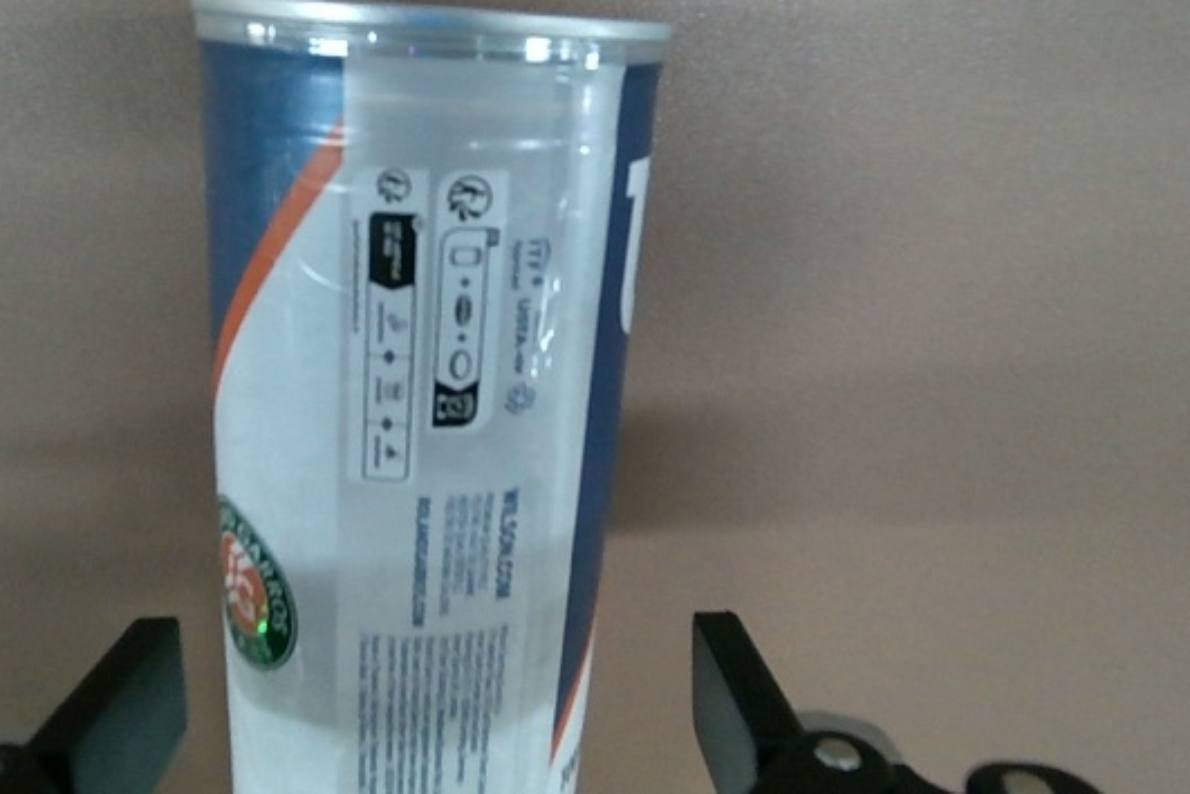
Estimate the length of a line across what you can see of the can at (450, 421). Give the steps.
Actual size ≈ 6.4 cm
Endpoints: (216, 421), (617, 421)
Size in pixels = 617 - 216 = 401 px
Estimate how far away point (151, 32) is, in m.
0.176
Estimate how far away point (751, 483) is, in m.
0.203
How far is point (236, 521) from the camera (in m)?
0.138
